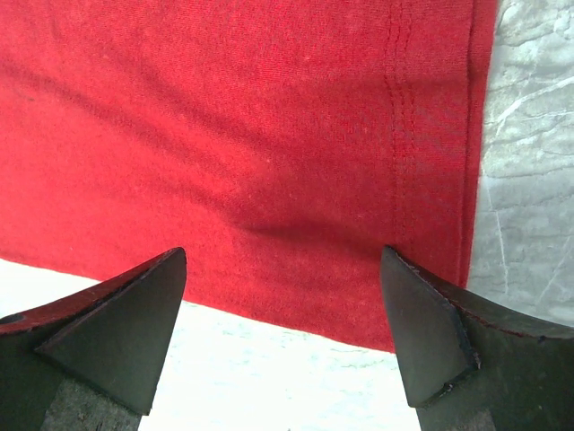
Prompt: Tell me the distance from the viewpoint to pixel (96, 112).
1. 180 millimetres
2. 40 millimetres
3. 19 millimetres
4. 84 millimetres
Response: 1

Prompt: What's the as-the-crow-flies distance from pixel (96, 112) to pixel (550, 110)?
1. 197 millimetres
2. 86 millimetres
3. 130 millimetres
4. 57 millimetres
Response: 1

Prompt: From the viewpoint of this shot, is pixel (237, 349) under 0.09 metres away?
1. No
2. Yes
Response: 1

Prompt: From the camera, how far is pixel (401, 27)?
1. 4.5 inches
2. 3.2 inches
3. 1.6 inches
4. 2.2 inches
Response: 1

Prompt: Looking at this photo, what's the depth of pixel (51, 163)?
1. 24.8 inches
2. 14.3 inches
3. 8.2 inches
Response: 3

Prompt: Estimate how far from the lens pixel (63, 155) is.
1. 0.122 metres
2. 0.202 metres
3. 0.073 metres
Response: 2

